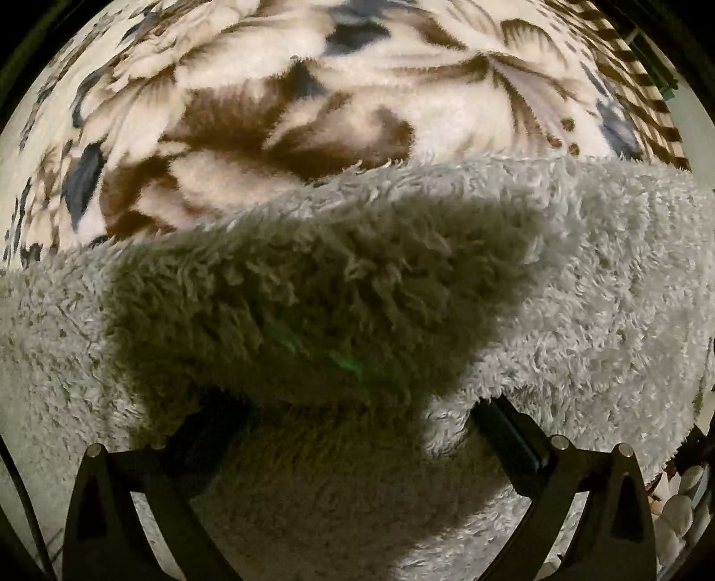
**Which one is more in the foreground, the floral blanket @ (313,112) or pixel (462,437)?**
It's the floral blanket @ (313,112).

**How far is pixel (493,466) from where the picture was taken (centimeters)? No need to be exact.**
Its depth is about 9 centimeters.

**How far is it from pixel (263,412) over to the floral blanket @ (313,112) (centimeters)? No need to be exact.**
I'd say 10 centimeters.

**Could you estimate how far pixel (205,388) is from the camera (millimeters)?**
It's roughly 81 millimeters from the lens.

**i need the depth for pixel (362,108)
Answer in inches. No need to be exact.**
Somewhere near 3 inches.

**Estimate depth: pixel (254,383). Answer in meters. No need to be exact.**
Close to 0.08 meters.

